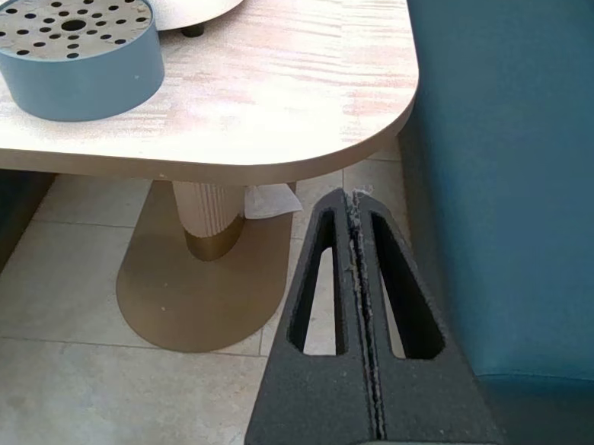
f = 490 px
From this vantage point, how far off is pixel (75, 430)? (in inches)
Looks like 35.5 inches.
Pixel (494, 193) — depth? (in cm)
Maybe 78.2 centimetres.
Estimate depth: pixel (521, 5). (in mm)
1233 millimetres or so.
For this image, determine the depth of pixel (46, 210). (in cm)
Around 126.0 centimetres.
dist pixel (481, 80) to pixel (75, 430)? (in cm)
104.0 centimetres or so.
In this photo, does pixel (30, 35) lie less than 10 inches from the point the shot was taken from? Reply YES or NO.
NO
